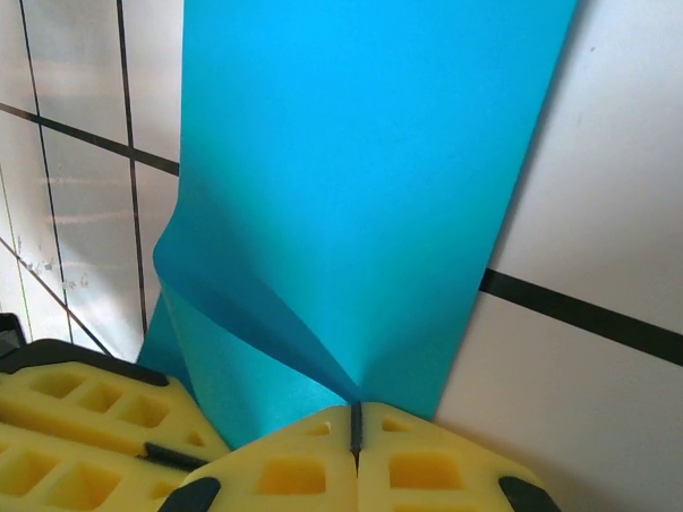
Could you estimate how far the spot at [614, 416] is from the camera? ~6.1 centimeters.
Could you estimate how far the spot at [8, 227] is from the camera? ~30.7 centimeters.
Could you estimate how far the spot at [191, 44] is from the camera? ~11.0 centimeters.
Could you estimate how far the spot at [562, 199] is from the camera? ~6.0 centimeters.
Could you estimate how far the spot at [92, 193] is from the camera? ~18.3 centimeters.
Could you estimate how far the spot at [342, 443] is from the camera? ~7.3 centimeters.
